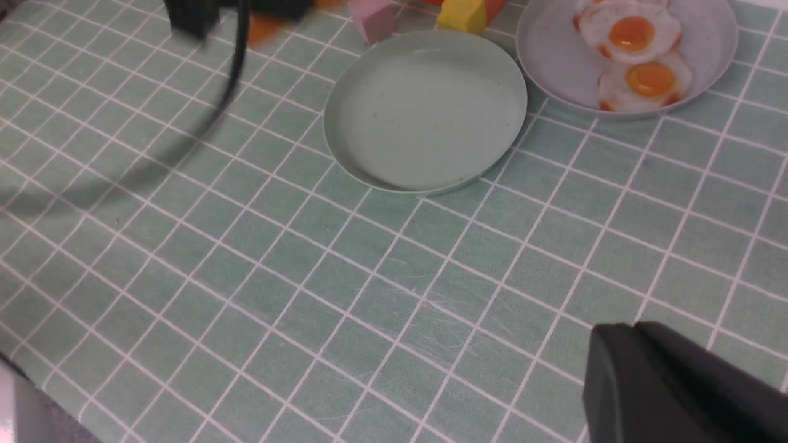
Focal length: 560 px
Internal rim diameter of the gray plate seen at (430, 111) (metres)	0.172 m
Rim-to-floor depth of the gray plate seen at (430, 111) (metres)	0.014 m
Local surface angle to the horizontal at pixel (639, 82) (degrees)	6 degrees
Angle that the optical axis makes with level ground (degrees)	58 degrees
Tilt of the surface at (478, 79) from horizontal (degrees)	5 degrees
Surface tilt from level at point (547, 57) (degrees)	4 degrees
